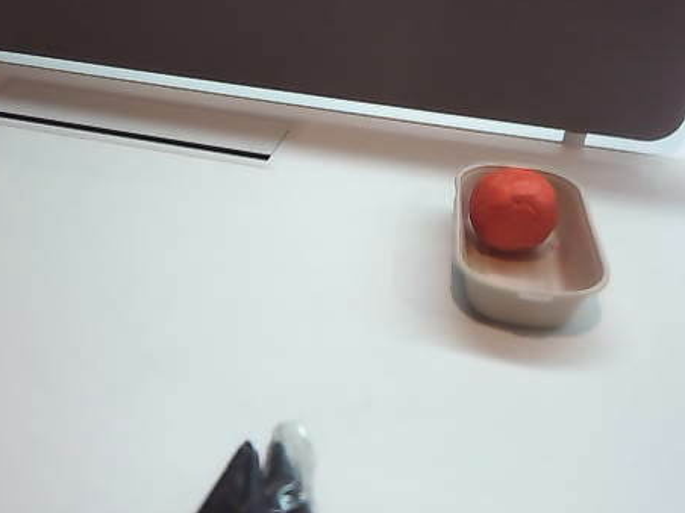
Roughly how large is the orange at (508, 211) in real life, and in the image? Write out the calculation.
True span: about 7.1 cm
Edge pixels: (470, 211), (558, 211)
Apparent span = 558 - 470 = 88 px
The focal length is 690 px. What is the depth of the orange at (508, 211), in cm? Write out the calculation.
Depth = focal length * true span / apparent span = 690 * 7.1 / 88 = 55.7 cm
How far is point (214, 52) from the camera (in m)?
0.82
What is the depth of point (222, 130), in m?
0.79
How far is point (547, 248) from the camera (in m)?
0.61
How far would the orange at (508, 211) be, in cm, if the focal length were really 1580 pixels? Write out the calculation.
Depth = focal length * true span / apparent span = 1580 * 7.1 / 88 = 127.5 cm
